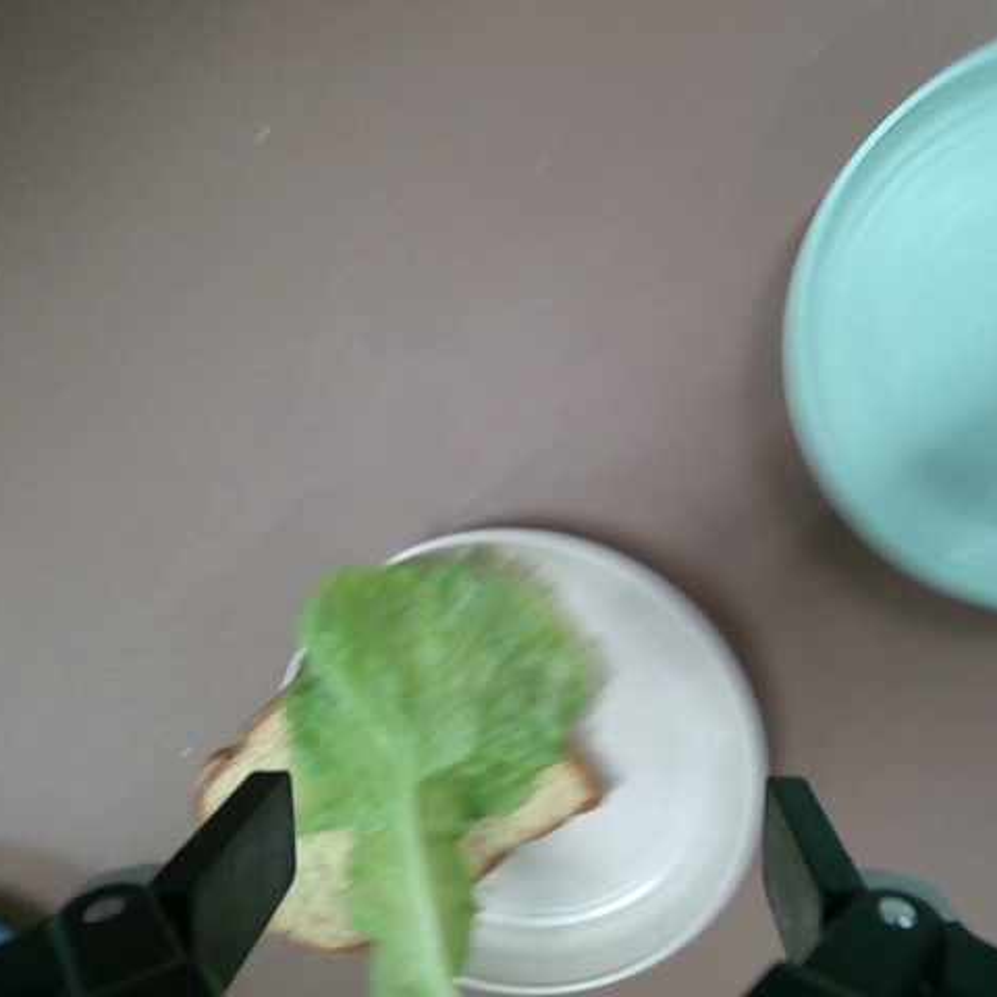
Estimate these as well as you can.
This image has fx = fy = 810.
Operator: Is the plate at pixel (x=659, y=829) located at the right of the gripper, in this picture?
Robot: Yes
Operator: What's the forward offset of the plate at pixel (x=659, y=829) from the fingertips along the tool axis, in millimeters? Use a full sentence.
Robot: The plate at pixel (x=659, y=829) lies ahead of the gripper tips, along the gripper axis, by 164 mm.
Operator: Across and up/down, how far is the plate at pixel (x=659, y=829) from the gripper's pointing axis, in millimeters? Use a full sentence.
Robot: To line the gripper up with the plate at pixel (x=659, y=829) in its own frame, it should move 41 mm right and 99 mm down.
